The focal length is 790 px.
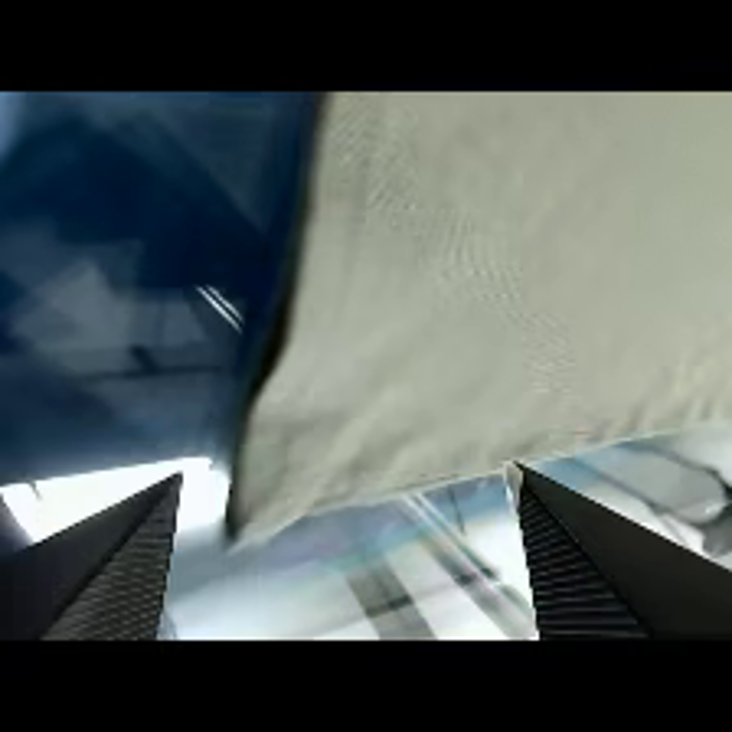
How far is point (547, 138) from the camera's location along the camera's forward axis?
19.7 cm

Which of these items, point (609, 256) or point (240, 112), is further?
point (609, 256)

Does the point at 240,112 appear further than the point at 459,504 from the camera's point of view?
No

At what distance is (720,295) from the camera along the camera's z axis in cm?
28.3

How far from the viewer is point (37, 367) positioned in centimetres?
15.7

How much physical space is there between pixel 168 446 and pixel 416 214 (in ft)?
0.265

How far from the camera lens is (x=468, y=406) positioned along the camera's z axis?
0.786 ft

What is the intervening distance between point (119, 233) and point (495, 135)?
3.64 inches

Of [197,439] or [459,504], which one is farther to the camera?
[459,504]

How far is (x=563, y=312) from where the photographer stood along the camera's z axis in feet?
0.786

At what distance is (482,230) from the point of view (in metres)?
0.202

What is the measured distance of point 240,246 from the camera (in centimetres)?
16.6

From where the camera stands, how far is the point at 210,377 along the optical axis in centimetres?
18.1

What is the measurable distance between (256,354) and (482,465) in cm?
10.7

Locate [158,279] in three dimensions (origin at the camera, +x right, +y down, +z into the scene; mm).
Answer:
(-37, -20, 160)

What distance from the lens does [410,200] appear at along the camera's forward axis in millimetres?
184

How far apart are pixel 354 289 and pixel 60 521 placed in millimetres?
87

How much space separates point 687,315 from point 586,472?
0.069m

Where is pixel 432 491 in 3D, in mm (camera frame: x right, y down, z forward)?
(30, 37, 253)

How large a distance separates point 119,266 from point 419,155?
0.072 meters

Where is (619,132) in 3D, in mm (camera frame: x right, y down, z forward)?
(74, -66, 209)
